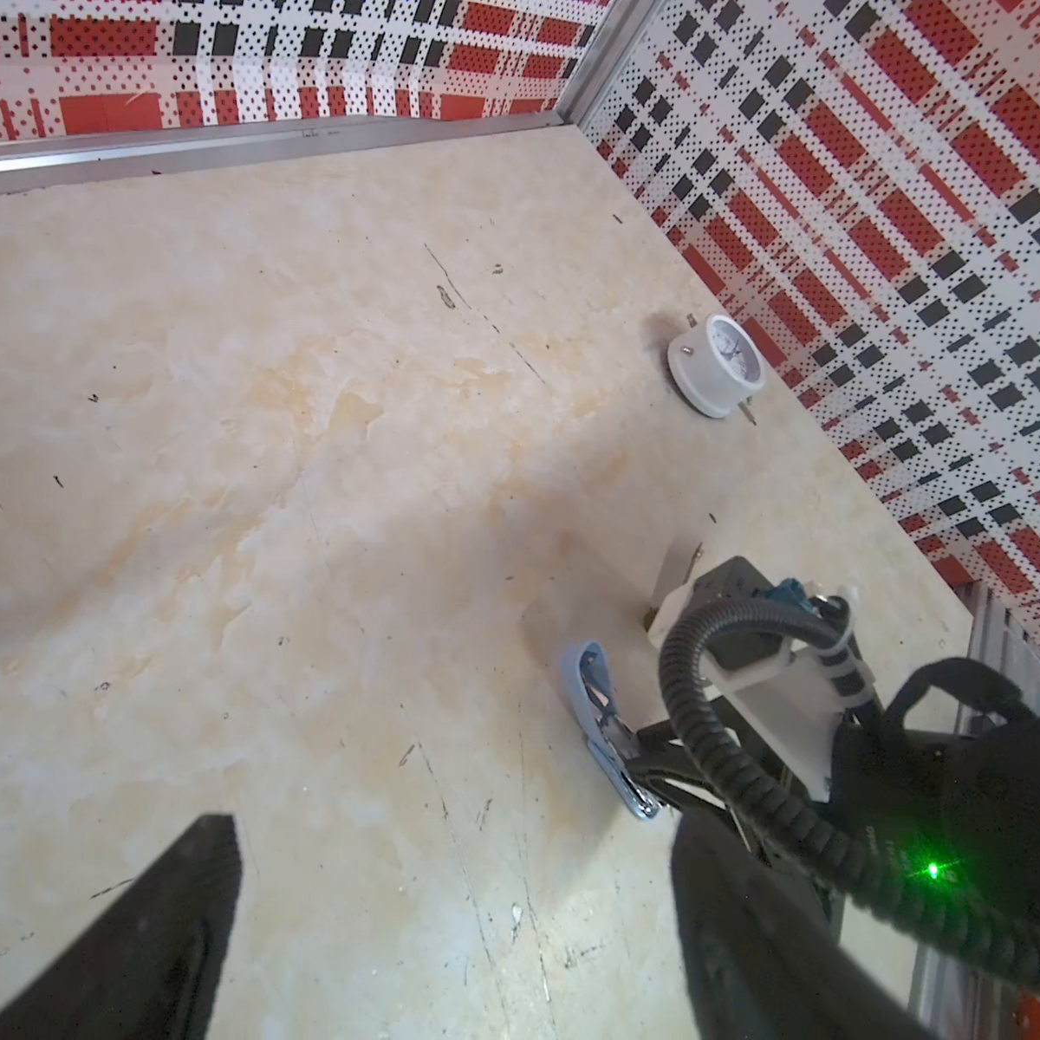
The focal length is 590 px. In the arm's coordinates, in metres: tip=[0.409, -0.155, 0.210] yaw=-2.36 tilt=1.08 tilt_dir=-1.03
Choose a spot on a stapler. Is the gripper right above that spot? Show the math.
Stapler: at (600, 720)
Spot straight below the gripper: (253, 887)
Error right in the image ≈ 0.186 m
Error up in the image ≈ 0.080 m
Image right, in the arm's axes = (cos(yaw), sin(yaw)) = (cos(-2.36), sin(-2.36)) = (-0.710, -0.704)
Image up, in the arm's axes = (-sin(yaw), cos(yaw)) = (0.704, -0.710)
Move = error right * image right + error up * image up = 0.186 * (-0.710, -0.704) + 0.080 * (0.704, -0.710) = (-0.076, -0.188) m
Goal = tip + move = (0.409, -0.155) + (-0.076, -0.188) = (0.333, -0.343) m
Length of the move = sqrt((-0.076)^2 + (-0.188)^2) = 0.203 m
Lined up (within 0.02 m)? 0.203 >= 0.02, so no
